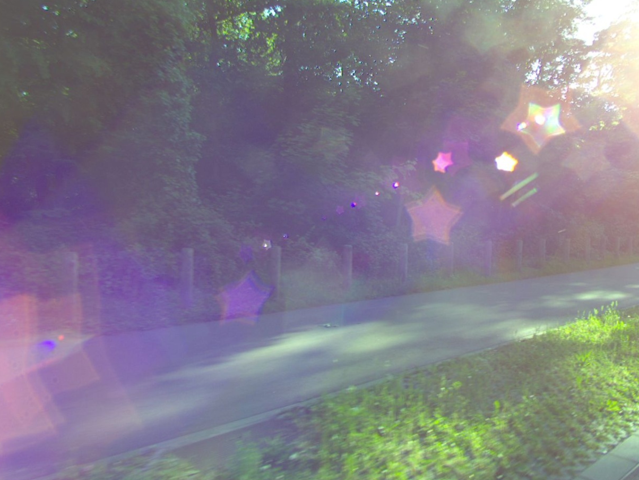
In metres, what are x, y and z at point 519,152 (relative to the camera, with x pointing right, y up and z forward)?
(5.76, 2.43, 15.33)

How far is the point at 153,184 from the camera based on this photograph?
9.64 m

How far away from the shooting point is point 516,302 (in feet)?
30.5

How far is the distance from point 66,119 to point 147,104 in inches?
193

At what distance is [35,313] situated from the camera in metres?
6.51

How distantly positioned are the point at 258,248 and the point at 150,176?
238 centimetres

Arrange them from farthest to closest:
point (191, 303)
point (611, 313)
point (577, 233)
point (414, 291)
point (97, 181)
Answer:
point (577, 233) > point (97, 181) > point (414, 291) > point (611, 313) > point (191, 303)

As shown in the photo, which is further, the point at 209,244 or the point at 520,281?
the point at 520,281

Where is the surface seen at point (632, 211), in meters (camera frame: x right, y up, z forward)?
(14.79, 1.33, 25.48)

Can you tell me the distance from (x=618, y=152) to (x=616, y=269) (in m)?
13.7

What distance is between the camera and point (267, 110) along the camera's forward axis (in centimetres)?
1886

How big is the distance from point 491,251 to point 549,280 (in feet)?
7.74

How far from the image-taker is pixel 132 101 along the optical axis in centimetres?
919

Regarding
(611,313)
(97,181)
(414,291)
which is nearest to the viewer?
(611,313)

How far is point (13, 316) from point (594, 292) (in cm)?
1033

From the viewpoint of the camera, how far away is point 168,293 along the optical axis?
310 inches

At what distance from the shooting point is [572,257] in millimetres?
16300

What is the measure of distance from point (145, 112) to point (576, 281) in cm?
1003

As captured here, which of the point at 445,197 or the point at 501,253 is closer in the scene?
the point at 501,253

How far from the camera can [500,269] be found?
13962mm

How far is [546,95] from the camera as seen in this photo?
16964mm

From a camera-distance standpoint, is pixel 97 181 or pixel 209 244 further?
pixel 97 181

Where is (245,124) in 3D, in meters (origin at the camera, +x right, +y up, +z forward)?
(-3.03, 4.50, 21.09)
